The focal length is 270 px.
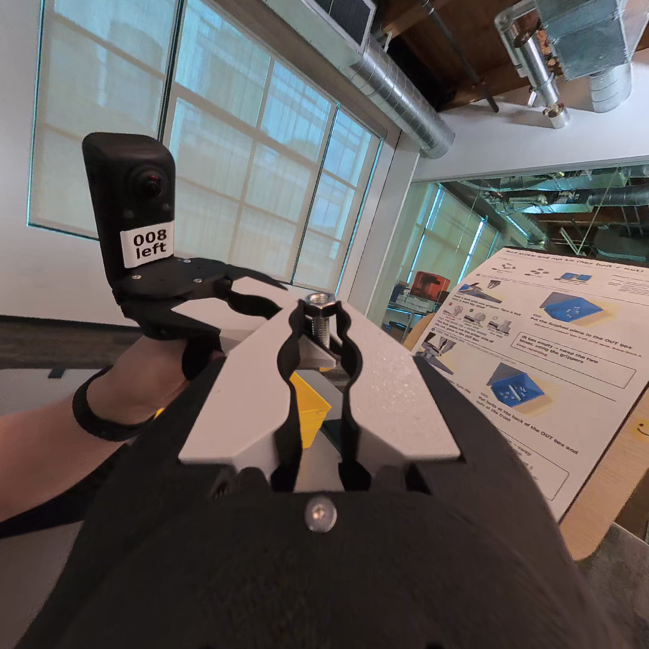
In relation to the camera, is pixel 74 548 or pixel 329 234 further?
pixel 329 234

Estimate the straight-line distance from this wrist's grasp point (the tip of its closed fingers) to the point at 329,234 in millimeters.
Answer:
3524

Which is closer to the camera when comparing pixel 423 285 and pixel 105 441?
pixel 105 441

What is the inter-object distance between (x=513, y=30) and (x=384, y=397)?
2.97 meters

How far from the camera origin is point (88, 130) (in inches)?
80.77

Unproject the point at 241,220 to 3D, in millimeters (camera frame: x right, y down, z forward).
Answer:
(-874, -1091, 2857)

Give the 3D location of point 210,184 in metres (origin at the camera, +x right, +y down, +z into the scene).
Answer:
(-1.085, -1.340, 2.597)

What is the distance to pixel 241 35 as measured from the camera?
2369 millimetres

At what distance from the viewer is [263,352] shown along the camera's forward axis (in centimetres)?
9.7

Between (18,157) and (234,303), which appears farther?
(18,157)

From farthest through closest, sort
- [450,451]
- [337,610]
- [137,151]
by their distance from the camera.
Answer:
1. [137,151]
2. [450,451]
3. [337,610]

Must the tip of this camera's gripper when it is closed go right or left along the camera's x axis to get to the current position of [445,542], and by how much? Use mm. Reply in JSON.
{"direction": "right", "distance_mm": 22}

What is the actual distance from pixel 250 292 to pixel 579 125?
3.27m

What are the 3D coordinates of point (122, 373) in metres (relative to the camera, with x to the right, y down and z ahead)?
(-0.162, 0.039, 0.219)

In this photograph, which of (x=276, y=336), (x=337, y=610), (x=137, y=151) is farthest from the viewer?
(x=137, y=151)

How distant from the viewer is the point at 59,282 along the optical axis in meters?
2.16

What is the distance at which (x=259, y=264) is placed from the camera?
3.11 metres

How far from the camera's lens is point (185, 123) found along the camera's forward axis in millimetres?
2356

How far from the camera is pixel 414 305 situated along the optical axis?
3691 mm

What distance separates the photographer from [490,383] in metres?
0.42

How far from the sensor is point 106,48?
6.482 feet

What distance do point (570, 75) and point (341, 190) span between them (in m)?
2.13

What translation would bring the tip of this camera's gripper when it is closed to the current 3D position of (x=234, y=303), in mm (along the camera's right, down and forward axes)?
(-61, -1, 36)

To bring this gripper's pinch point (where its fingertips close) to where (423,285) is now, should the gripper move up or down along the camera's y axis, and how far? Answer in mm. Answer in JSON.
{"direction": "up", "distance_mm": 593}

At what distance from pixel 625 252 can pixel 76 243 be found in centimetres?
765.3

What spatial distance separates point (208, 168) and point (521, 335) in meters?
2.94

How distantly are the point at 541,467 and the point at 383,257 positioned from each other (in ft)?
10.98
